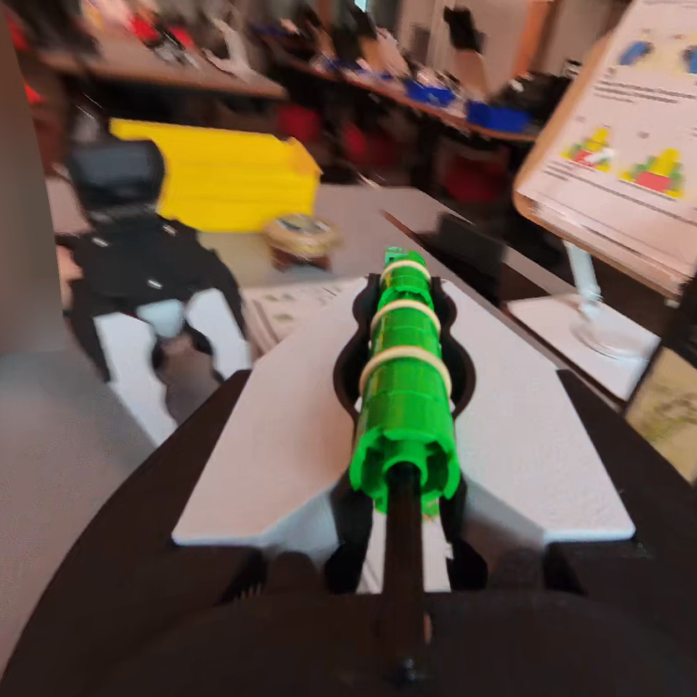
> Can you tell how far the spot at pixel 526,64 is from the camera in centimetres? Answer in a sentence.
From the lens, the spot at pixel 526,64 is about 312.4 cm away.
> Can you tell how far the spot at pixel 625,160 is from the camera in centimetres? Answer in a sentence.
From the lens, the spot at pixel 625,160 is about 40.4 cm away.
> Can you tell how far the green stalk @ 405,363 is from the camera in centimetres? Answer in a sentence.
From the lens, the green stalk @ 405,363 is about 8.1 cm away.
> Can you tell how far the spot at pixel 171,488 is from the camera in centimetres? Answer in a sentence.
From the lens, the spot at pixel 171,488 is about 7.7 cm away.
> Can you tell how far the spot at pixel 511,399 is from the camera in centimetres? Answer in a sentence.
From the lens, the spot at pixel 511,399 is about 8.4 cm away.
